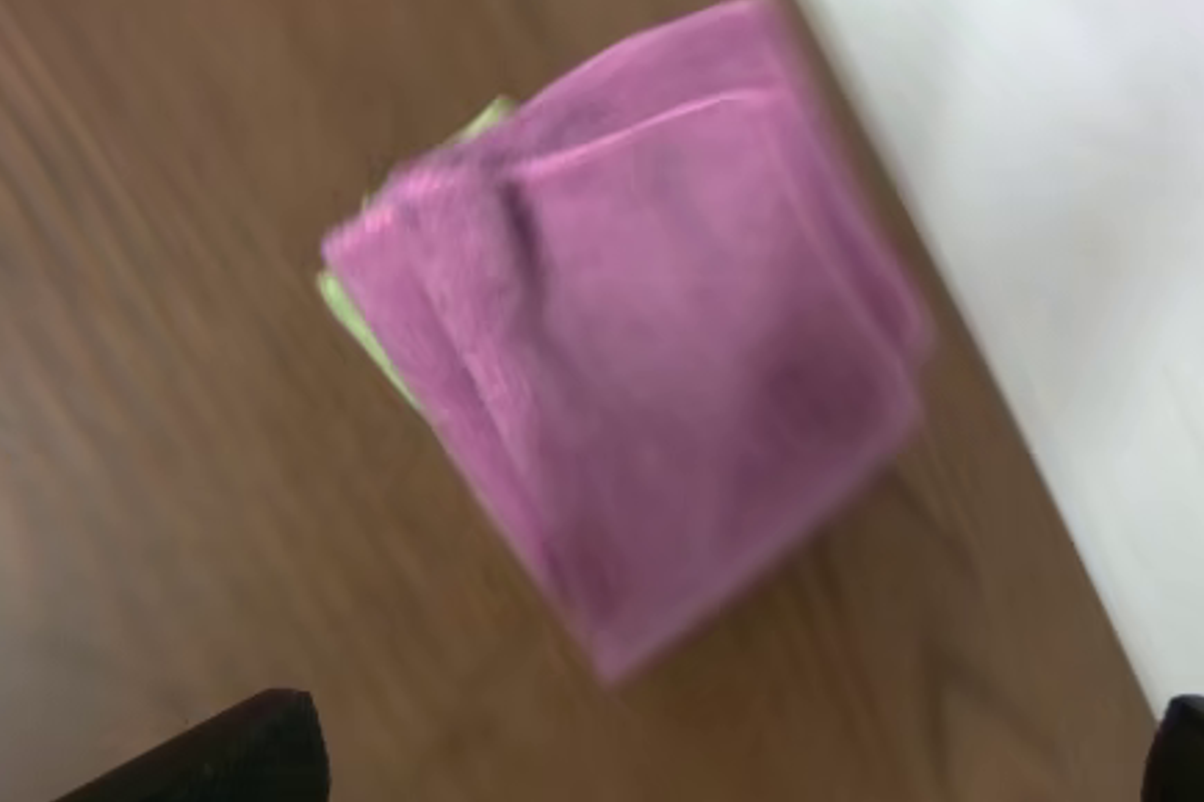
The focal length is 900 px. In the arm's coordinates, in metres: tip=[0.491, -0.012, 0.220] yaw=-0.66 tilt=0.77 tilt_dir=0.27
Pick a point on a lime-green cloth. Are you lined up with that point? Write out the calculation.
Lime-green cloth: pixel (502, 106)
Where the gripper would land if lowered straight down: (367, 605)
Offset right in the picture ≈ 0.036 m
Offset up in the picture ≈ 0.182 m
Picture right, in the arm's axes = (cos(yaw), sin(yaw)) = (cos(-0.66), sin(-0.66)) = (0.790, -0.613)
Picture up, in the arm's axes = (-sin(yaw), cos(yaw)) = (0.613, 0.790)
Move = offset right × picture right + offset up × picture up = 0.036 × (0.790, -0.613) + 0.182 × (0.613, 0.790) = (0.140, 0.122) m
Goal = tip + move = (0.491, -0.012) + (0.140, 0.122) = (0.631, 0.110) m
Length of the move = √(0.140² + 0.122²) = 0.186 m
Lined up (within 0.02 m)? 0.186 ≥ 0.02, so no
